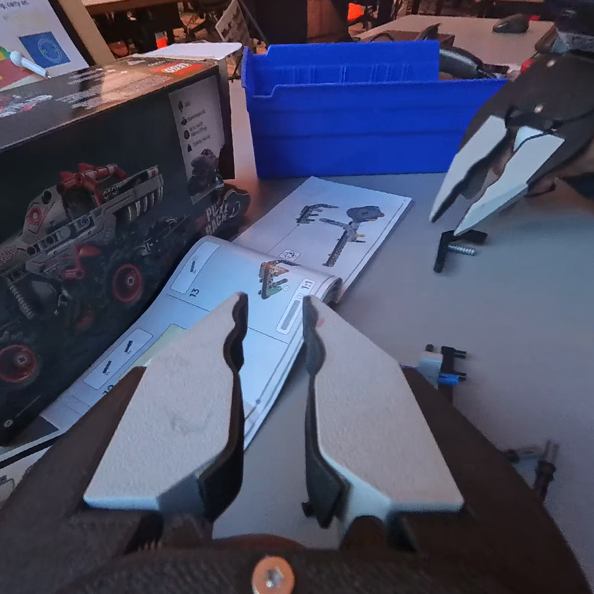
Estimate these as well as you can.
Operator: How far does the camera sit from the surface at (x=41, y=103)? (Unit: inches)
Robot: 8.3in
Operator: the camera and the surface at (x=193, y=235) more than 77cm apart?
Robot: no
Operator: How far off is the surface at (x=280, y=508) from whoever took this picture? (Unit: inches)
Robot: 7.0in
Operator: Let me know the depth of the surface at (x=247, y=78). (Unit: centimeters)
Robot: 43.8cm
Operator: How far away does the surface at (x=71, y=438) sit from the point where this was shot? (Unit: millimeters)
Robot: 69mm
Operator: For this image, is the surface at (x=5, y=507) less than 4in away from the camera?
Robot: yes
